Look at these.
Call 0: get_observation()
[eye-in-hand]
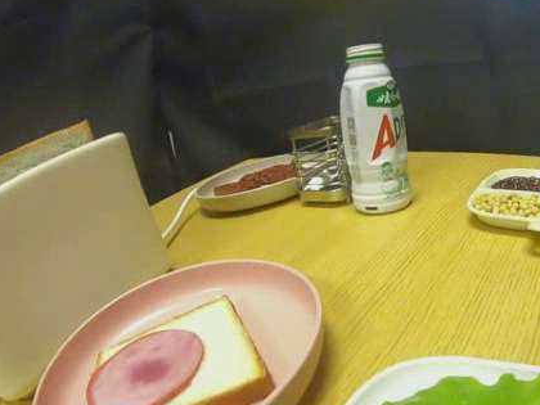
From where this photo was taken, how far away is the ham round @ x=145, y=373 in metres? 0.23 metres
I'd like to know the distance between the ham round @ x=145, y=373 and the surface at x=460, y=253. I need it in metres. 0.26 metres
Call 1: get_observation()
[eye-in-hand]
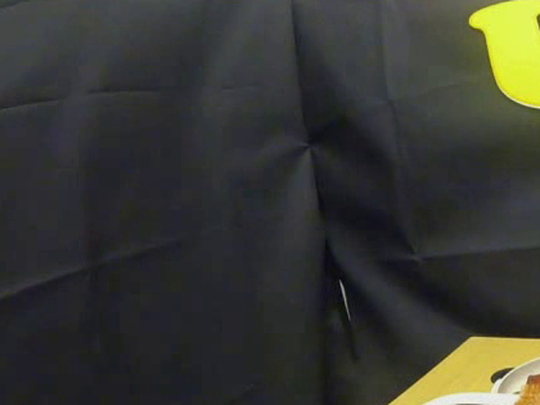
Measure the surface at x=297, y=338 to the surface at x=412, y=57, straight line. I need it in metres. 0.74 metres
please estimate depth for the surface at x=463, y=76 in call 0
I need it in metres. 0.67 metres
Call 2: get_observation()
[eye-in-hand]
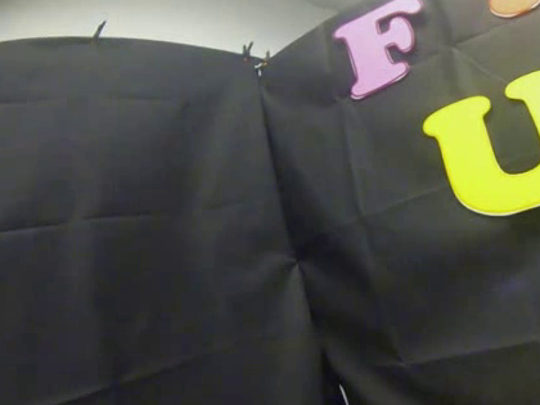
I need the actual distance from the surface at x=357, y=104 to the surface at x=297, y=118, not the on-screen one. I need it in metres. 0.20 metres
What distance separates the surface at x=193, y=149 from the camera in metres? 1.06 metres
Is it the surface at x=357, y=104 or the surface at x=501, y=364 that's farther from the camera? the surface at x=357, y=104
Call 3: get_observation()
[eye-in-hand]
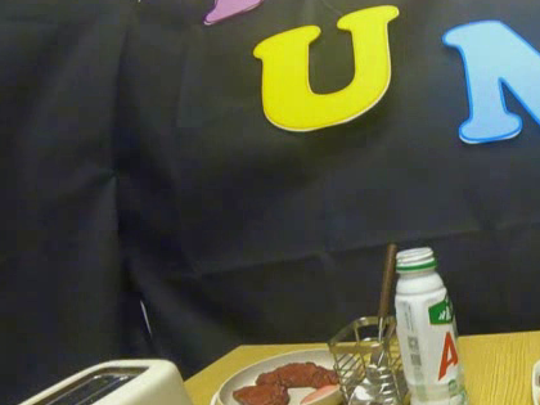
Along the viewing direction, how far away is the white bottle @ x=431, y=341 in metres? 0.36 metres
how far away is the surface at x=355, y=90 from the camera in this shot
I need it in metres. 0.83 metres
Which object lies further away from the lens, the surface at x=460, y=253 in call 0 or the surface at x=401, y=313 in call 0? the surface at x=460, y=253 in call 0
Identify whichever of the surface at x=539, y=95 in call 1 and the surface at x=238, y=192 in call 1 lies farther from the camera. the surface at x=238, y=192 in call 1
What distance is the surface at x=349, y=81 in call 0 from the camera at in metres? 0.42 metres
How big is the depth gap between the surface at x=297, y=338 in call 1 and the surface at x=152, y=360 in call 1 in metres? 0.18 metres
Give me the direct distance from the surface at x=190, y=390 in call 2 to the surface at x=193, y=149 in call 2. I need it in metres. 0.63 metres
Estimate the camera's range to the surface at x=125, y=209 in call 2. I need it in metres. 0.89 metres
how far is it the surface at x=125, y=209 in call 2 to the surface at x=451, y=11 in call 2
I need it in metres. 0.91 metres
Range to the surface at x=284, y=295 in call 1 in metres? 0.88 metres
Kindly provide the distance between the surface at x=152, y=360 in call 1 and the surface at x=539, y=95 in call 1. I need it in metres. 0.86 metres
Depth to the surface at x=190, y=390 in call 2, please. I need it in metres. 0.77 metres
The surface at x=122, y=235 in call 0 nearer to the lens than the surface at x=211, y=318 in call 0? no
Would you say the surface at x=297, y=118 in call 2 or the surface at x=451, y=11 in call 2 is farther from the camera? the surface at x=297, y=118 in call 2
